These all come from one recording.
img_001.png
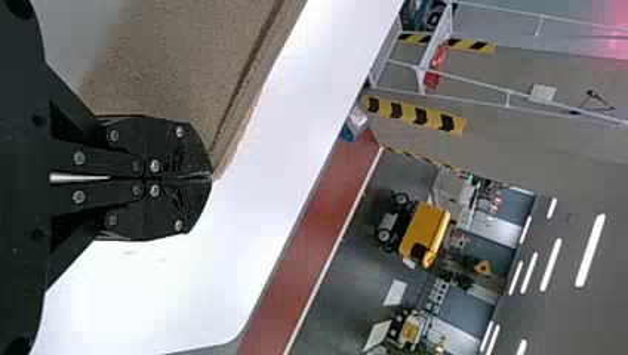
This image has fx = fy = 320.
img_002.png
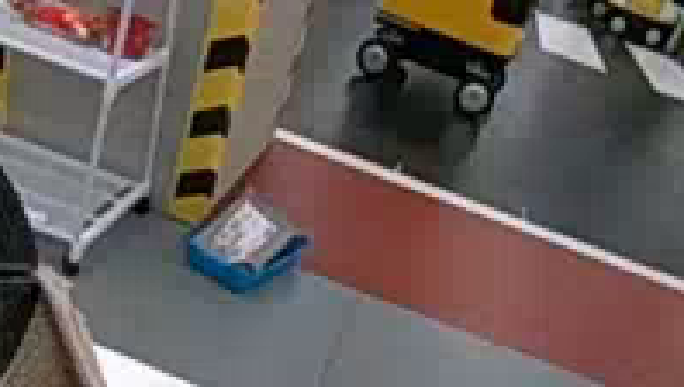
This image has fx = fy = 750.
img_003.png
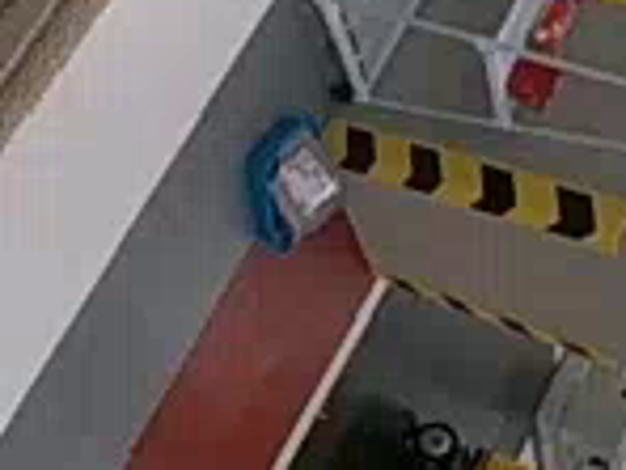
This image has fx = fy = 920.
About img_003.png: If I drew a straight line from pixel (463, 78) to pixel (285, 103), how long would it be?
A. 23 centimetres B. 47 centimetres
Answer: B. 47 centimetres
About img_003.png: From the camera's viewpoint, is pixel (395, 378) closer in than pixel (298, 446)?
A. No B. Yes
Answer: A. No
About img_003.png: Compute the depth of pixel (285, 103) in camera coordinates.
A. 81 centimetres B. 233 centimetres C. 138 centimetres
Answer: B. 233 centimetres
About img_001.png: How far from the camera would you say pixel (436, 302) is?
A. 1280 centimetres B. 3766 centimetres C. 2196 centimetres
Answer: A. 1280 centimetres
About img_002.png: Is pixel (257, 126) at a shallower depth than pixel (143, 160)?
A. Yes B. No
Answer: B. No
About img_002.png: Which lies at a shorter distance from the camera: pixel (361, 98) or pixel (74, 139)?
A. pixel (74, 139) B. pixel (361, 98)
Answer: A. pixel (74, 139)
